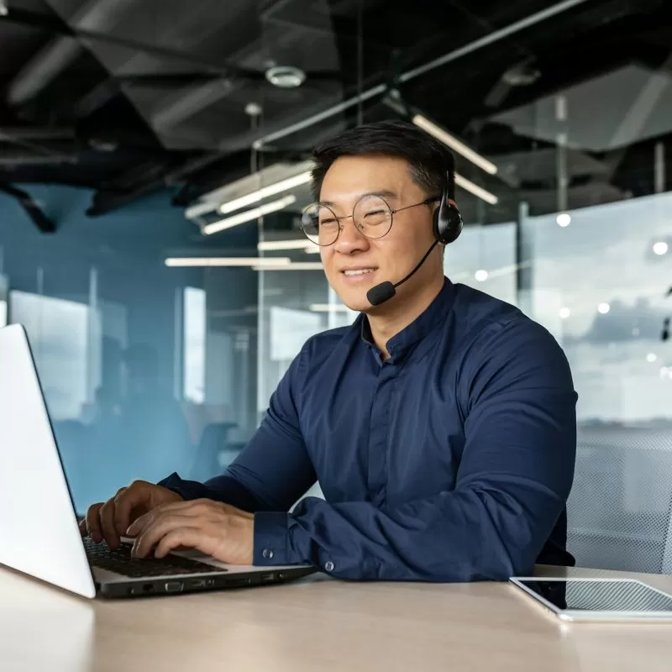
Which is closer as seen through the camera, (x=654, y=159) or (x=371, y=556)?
(x=371, y=556)

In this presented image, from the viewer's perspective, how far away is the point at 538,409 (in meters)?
1.31

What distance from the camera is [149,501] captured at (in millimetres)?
1417

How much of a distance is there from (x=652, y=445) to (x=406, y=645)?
0.94 metres

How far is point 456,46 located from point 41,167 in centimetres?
265

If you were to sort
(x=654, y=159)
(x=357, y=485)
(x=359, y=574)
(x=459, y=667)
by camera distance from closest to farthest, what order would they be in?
(x=459, y=667) → (x=359, y=574) → (x=357, y=485) → (x=654, y=159)

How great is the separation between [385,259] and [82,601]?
957 millimetres

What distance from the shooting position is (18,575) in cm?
112

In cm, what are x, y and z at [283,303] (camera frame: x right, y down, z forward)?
(-31, -19, 500)

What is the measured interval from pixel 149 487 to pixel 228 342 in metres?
3.74

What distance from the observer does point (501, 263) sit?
480 cm

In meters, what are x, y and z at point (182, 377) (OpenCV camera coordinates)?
(-0.95, 0.26, 5.18)

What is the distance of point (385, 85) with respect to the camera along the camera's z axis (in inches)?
198

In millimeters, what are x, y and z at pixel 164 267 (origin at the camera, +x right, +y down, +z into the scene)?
(-1071, -427, 5223)

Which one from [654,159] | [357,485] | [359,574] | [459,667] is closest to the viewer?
[459,667]

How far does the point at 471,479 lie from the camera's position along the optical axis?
1.24 meters

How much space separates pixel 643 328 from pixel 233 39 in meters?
2.93

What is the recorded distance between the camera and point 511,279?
4.77 meters

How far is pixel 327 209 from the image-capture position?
5.65 feet

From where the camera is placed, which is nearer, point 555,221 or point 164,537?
point 164,537

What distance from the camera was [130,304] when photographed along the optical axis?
516cm

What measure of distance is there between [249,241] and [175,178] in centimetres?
66

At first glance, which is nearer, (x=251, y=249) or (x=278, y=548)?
(x=278, y=548)
